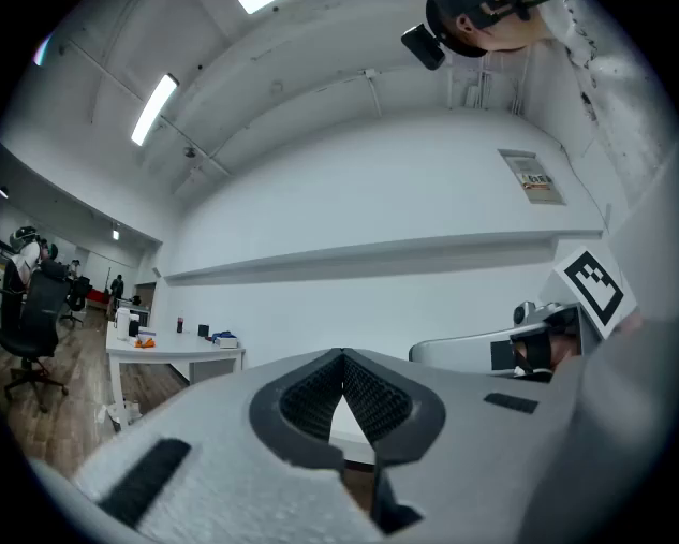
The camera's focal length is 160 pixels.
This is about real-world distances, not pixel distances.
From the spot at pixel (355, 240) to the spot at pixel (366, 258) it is 18 centimetres.
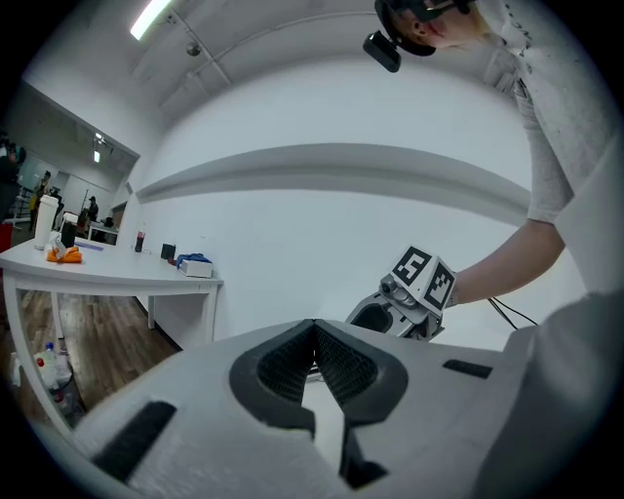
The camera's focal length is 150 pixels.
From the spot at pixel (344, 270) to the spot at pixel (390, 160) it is 58 centimetres.
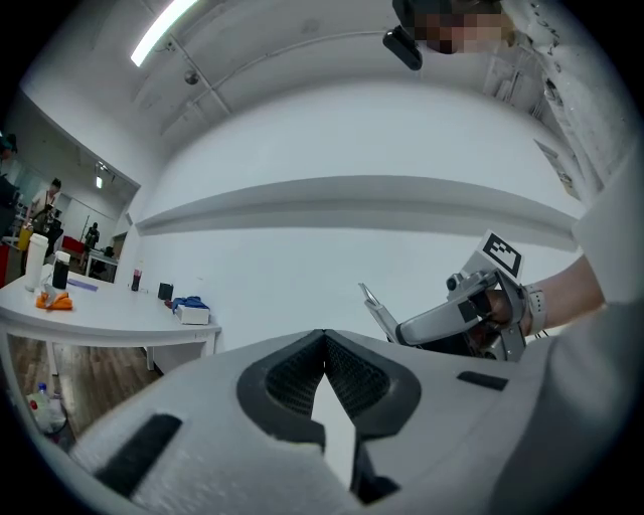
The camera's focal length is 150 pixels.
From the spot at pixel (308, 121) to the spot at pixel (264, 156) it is 40 centimetres.
